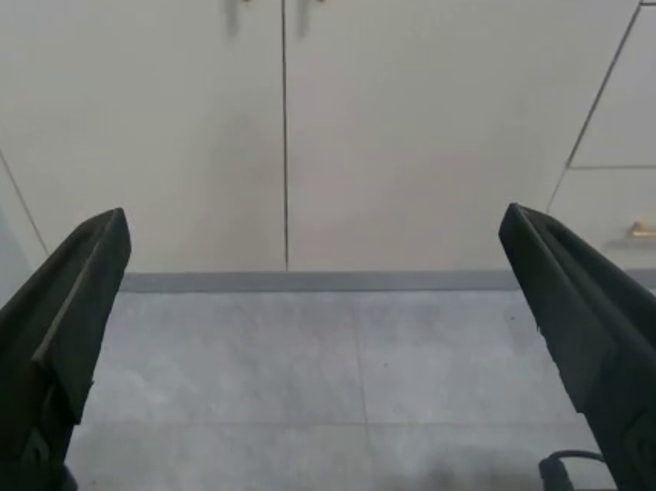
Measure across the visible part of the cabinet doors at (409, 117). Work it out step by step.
Physical size ~ 39.7 cm
Edge pixels: (288, 117), (583, 117)
Size in pixels = 583 - 288 = 295 px
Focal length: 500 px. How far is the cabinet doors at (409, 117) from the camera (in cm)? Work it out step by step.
Depth = focal length * physical size / size in pixels = 500 * 39.7 / 295 = 67.3 cm
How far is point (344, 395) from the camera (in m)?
0.827
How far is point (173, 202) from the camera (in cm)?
77.4
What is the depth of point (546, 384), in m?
0.820
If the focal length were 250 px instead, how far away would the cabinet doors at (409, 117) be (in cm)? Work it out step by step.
Depth = focal length * physical size / size in pixels = 250 * 39.7 / 295 = 33.6 cm
